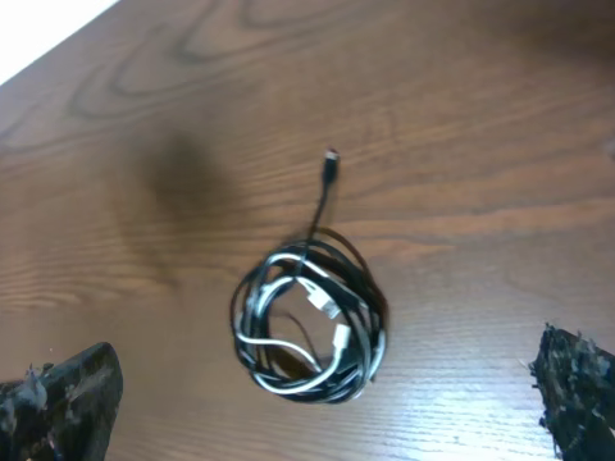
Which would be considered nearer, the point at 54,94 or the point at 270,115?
the point at 270,115

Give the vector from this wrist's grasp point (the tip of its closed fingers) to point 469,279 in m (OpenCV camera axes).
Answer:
(0.110, 0.000, 0.189)

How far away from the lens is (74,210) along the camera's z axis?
1.742 ft

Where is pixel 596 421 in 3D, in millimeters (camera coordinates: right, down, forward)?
(52, 35, 74)

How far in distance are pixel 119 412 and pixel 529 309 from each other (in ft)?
1.461

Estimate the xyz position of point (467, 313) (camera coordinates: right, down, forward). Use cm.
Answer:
(11.0, 5.7, 28.4)

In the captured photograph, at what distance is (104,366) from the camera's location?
0.293ft

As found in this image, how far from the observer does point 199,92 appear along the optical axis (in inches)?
16.56

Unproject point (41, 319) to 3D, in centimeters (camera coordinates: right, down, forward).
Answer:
(-35.9, 12.1, 56.7)

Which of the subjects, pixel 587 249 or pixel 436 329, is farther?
pixel 436 329

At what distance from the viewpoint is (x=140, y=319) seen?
461 mm

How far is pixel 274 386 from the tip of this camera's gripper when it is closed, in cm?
26.2

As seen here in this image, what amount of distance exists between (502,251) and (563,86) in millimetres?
111

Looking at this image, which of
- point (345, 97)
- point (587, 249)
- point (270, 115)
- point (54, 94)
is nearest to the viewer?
point (587, 249)

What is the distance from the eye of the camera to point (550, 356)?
0.088m

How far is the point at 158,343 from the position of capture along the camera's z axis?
1.460ft

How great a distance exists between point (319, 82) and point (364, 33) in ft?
0.170

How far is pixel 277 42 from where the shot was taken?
14.66 inches

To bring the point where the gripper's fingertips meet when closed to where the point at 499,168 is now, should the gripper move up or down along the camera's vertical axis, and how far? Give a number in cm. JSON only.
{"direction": "up", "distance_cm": 7.6}

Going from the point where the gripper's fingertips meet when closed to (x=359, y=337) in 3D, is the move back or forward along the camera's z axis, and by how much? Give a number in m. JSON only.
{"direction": "forward", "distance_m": 0.214}

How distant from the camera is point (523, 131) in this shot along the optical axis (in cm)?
26.8

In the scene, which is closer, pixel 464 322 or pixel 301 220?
pixel 464 322

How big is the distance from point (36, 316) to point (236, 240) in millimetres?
370

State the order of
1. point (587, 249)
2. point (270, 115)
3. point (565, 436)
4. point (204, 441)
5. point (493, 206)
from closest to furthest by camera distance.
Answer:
point (565, 436), point (587, 249), point (493, 206), point (270, 115), point (204, 441)

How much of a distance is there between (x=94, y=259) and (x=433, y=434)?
16.68 inches

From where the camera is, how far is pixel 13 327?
1.985 feet

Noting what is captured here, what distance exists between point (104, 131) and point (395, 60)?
363mm
